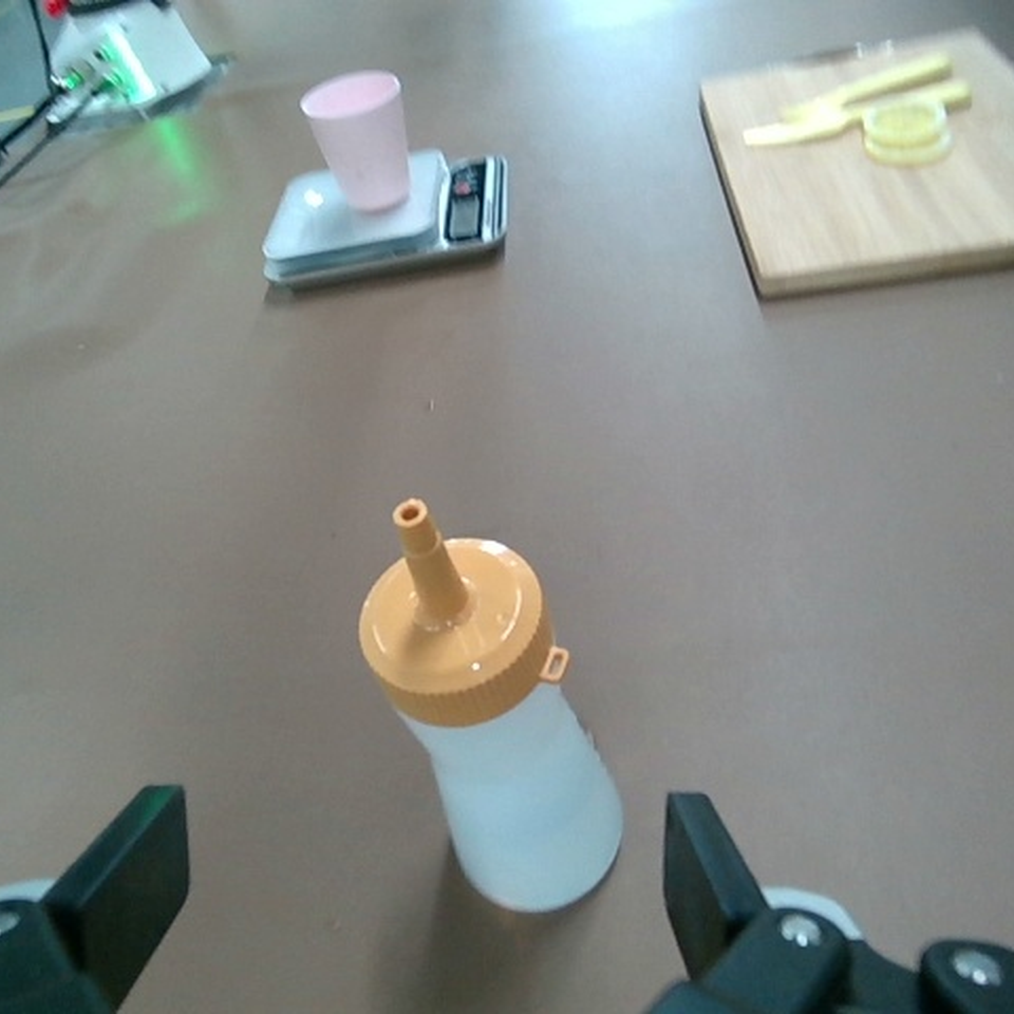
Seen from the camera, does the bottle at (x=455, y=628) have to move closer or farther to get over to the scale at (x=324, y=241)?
Farther.
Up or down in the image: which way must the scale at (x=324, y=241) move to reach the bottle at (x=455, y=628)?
Down.
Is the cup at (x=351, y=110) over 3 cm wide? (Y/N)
Y.
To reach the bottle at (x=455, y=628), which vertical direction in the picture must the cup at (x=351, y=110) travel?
Down.
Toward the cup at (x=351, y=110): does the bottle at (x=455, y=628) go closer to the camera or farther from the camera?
Farther.
